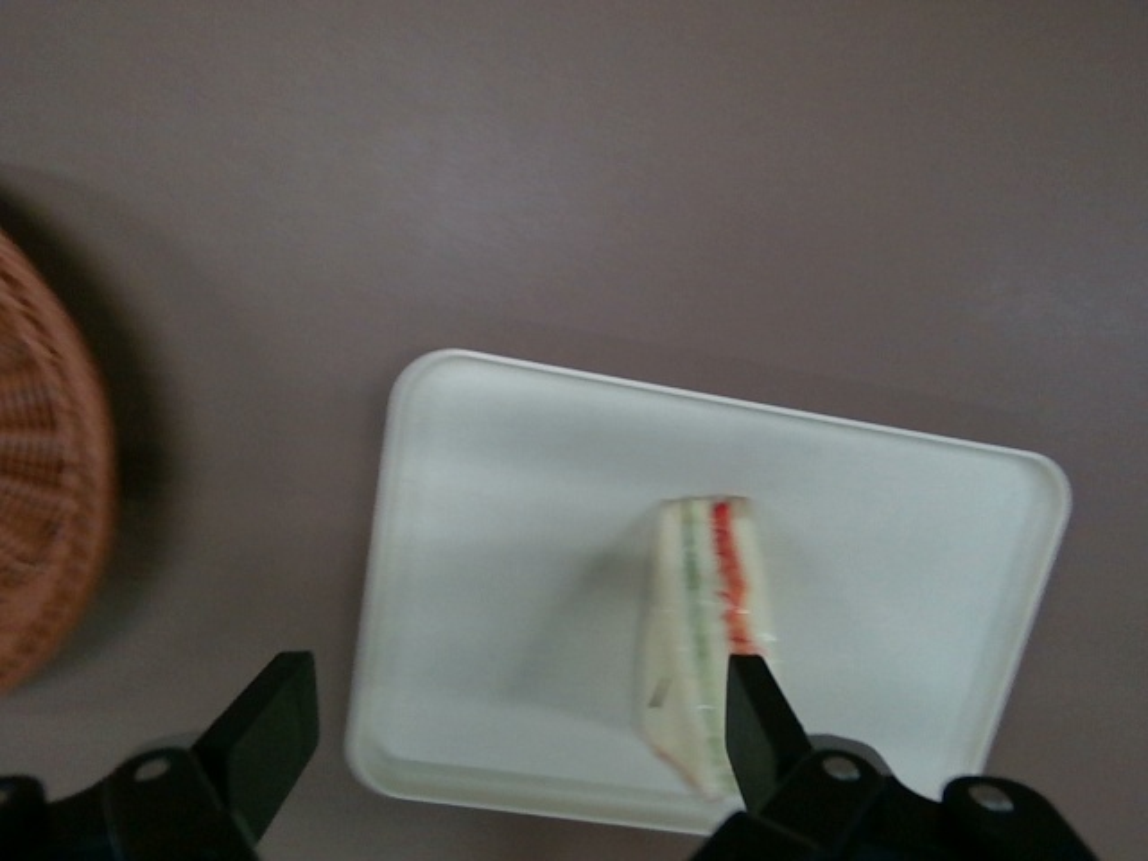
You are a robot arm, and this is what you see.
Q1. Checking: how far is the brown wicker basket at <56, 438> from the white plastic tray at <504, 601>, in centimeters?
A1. about 24.3 centimeters

